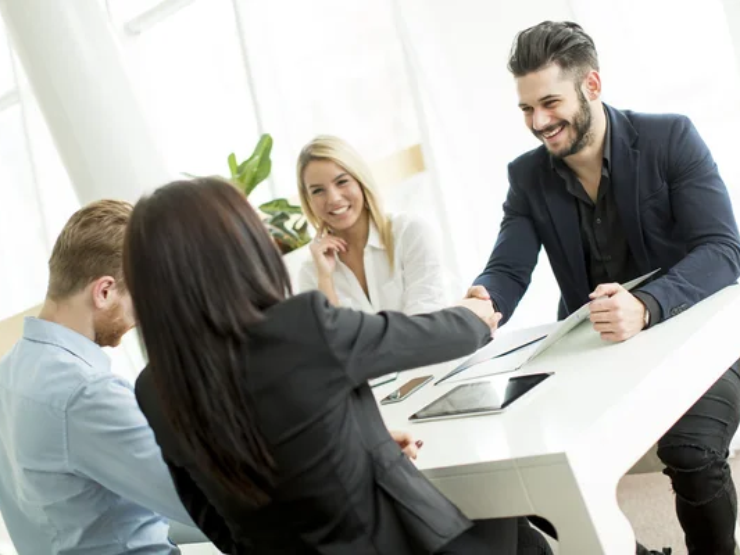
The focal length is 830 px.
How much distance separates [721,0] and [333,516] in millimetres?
2371

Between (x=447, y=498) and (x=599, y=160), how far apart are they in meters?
1.17

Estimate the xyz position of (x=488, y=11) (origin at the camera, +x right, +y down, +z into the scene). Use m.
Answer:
(0.45, -1.01, 3.18)

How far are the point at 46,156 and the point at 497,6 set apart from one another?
3.21 m

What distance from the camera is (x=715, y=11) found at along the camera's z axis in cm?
273

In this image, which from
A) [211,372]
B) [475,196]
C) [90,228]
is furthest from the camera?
[475,196]

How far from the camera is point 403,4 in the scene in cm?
339

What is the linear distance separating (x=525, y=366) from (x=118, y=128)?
215cm

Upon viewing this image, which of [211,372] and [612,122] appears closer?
[211,372]

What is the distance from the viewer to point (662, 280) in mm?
1638

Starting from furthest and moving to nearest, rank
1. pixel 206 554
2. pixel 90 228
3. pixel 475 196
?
pixel 475 196 > pixel 206 554 > pixel 90 228

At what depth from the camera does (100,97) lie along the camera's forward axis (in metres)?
3.14

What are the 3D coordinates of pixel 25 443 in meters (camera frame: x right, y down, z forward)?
(-0.57, 0.28, 1.39)

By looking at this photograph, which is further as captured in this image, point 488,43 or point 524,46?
point 488,43

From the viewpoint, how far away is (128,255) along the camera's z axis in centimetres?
104

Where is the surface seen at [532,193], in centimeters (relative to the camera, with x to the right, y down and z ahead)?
(41, -21, 211)

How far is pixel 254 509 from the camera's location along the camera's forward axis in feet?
3.44

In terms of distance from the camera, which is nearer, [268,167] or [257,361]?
[257,361]

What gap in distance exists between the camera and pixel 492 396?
136cm

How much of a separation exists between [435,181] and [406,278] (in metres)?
0.91

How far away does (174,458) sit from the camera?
1121 millimetres

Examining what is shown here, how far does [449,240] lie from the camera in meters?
3.47

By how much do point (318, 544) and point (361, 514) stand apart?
70 mm
